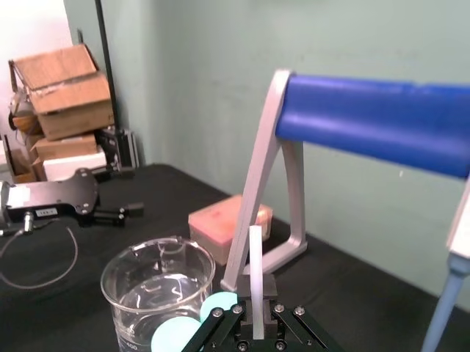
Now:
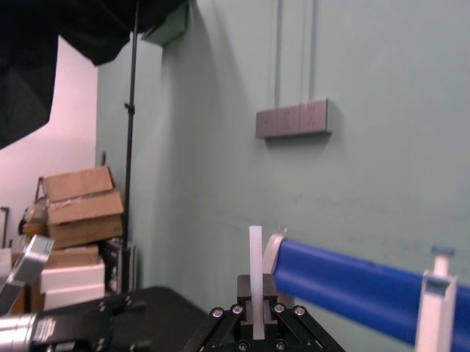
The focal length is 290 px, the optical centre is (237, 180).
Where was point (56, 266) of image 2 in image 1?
[56, 157]
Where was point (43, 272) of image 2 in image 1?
[45, 163]
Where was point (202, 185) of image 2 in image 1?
[193, 54]
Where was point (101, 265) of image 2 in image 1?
[101, 153]
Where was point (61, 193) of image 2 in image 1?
[39, 78]
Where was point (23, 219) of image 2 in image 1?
[11, 113]
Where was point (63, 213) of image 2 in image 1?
[48, 101]
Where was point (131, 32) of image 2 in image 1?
out of view
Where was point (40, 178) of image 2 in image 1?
[10, 62]
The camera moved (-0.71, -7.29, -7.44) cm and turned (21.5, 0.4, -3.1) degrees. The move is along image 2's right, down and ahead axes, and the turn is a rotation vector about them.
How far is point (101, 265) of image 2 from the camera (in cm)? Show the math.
Same point in image 1: (101, 153)
Lens distortion: small
With the camera's turn undone = (101, 153) rotated by (-21.5, -0.4, 3.1) degrees = (93, 256)
Disparity in y = 256 - 265 = -9 px, too small to triangulate
Depth by eye ≈ 163.4 cm
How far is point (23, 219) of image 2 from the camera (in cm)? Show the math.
Same point in image 1: (11, 113)
Lens distortion: small
With the camera's turn undone = (11, 113) rotated by (-21.5, -0.4, 3.1) degrees = (14, 211)
Disparity in x = 14 - 23 = -9 px, too small to triangulate
Depth by eye ≈ 199.9 cm
